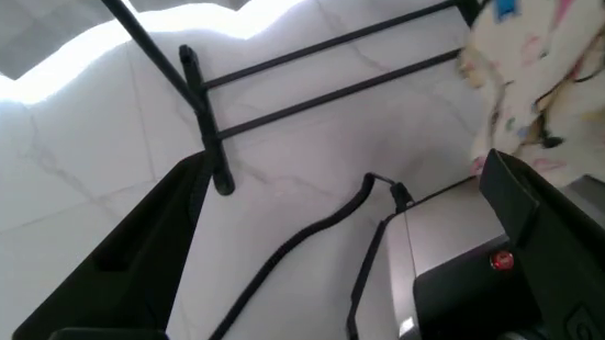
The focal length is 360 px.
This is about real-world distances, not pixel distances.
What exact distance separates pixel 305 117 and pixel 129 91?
43.6 cm

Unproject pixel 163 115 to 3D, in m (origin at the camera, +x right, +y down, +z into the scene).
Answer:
(-0.328, -0.128, 0.858)

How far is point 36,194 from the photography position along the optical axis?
820 mm

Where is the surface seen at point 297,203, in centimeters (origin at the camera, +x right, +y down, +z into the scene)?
(-1.0, 7.3, 77.2)

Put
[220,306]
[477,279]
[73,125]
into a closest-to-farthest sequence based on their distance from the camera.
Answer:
[477,279], [220,306], [73,125]

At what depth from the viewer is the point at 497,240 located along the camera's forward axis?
476mm

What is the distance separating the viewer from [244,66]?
886 millimetres

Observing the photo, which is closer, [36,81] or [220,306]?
[220,306]

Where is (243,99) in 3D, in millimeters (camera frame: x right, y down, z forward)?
(-140, -168, 860)

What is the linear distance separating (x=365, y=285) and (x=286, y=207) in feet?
1.030

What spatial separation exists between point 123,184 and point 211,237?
0.789ft

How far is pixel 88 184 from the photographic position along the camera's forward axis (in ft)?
2.689

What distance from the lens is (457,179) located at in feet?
2.492

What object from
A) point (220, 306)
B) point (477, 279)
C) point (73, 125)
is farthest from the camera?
point (73, 125)

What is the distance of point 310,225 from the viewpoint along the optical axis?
75.2cm

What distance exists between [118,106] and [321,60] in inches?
19.70

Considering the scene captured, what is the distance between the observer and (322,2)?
92.1 centimetres

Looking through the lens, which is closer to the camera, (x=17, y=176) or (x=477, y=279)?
(x=477, y=279)

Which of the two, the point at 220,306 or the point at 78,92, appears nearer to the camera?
the point at 220,306

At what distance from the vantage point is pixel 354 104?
828 mm

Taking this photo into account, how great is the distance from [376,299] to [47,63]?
0.963 metres

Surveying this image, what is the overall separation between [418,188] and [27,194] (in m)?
0.869

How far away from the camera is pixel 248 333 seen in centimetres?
69.5
